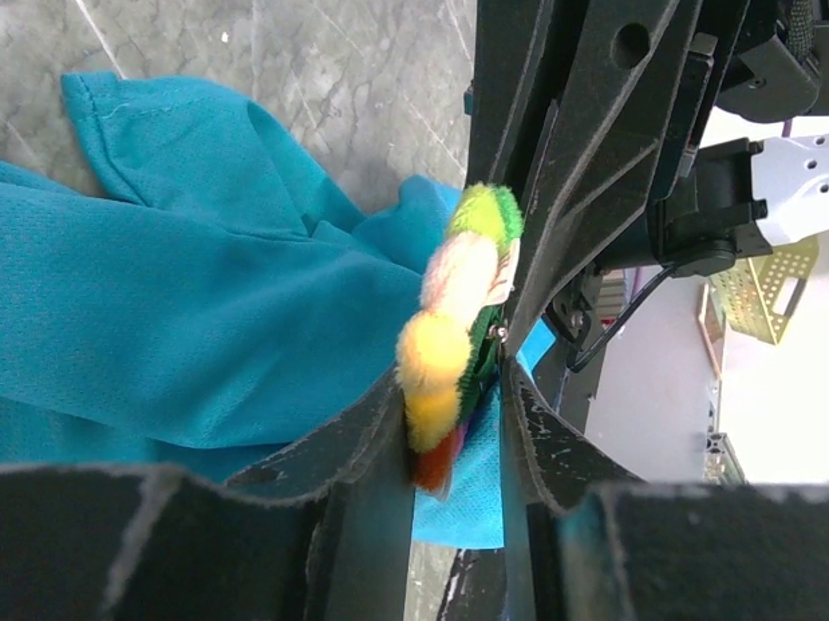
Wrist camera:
Q1. Quick one: lateral offset from the jaws to the garment seen at [162, 323] (inches)?
A1. left by 3.2

Q2. How far is the garment seen at [162, 323] from where the picture was taken (inches)? Number only.
A2. 6.2

